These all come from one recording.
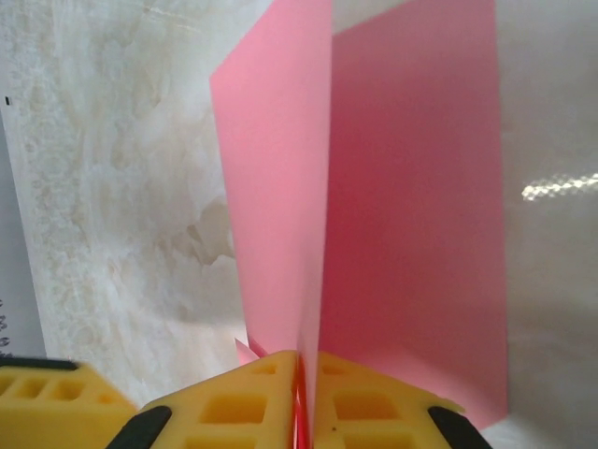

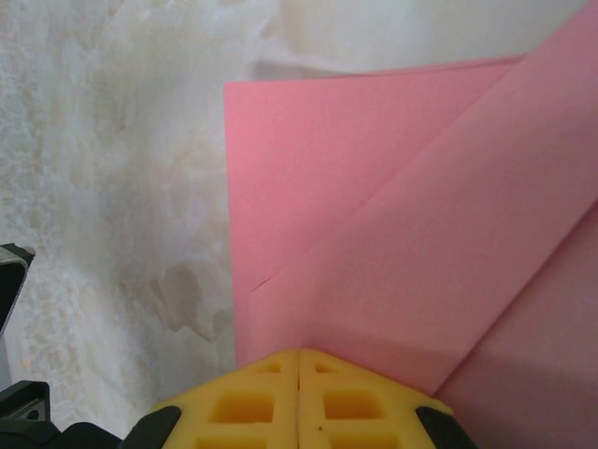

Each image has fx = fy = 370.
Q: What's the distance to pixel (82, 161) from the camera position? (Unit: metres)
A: 0.19 m from the camera.
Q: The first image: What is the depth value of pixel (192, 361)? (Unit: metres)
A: Depth: 0.20 m.
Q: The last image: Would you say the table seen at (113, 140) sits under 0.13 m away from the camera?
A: no
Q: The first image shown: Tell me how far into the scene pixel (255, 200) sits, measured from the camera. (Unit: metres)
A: It's about 0.14 m away.
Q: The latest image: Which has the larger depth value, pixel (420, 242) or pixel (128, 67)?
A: I think pixel (128, 67).
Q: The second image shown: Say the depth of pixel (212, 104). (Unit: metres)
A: 0.11 m, roughly.
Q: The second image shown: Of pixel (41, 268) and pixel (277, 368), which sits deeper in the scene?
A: Pixel (41, 268), by depth.
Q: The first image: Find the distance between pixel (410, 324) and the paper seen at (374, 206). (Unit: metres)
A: Approximately 0.03 m.
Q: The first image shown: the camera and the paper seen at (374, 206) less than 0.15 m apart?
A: yes
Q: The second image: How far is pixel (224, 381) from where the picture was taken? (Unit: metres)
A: Roughly 0.07 m.
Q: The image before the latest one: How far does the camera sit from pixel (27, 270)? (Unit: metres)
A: Around 0.55 m.
